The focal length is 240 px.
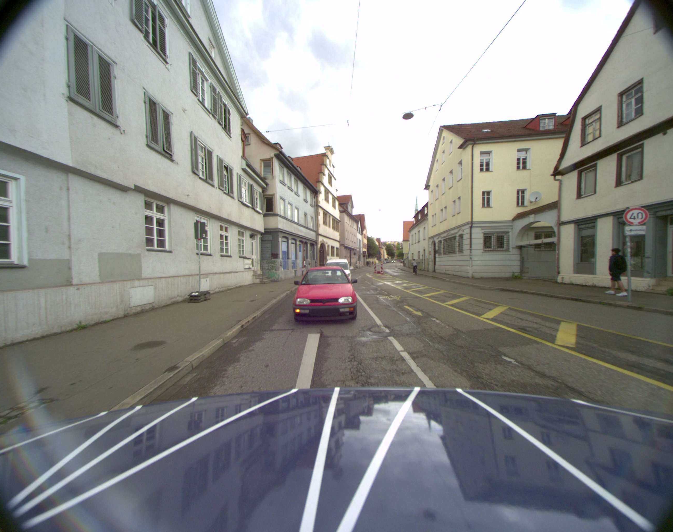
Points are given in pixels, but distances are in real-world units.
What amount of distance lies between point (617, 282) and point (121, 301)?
16.9 metres

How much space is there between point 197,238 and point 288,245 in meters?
11.0

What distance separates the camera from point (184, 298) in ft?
28.7

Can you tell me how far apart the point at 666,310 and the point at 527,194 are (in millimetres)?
14214

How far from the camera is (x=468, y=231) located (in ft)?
63.6

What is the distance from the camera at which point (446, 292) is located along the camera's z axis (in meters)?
11.7

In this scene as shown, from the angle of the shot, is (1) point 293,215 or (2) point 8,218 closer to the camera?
(2) point 8,218

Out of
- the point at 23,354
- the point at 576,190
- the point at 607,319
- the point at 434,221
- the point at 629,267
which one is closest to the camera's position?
the point at 23,354

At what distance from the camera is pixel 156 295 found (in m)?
7.42

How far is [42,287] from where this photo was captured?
15.4 feet

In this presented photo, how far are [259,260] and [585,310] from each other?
54.1 ft

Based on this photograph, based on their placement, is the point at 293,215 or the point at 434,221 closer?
the point at 293,215

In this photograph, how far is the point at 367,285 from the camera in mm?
15403

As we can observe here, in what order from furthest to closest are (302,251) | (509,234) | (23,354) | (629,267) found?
(302,251) > (509,234) > (629,267) > (23,354)

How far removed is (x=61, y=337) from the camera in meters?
4.83

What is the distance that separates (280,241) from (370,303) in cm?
1103

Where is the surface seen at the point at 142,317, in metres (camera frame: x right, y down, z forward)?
(-5.59, 1.48, 6.85)

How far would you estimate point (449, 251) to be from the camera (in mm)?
23838

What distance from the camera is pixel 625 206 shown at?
35.0 feet

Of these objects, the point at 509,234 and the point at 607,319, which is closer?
the point at 607,319

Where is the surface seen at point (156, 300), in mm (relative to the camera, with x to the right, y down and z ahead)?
(-5629, 1078, 7429)

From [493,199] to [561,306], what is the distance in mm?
13311

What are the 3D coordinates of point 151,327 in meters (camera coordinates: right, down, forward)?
(-4.58, 1.51, 5.85)
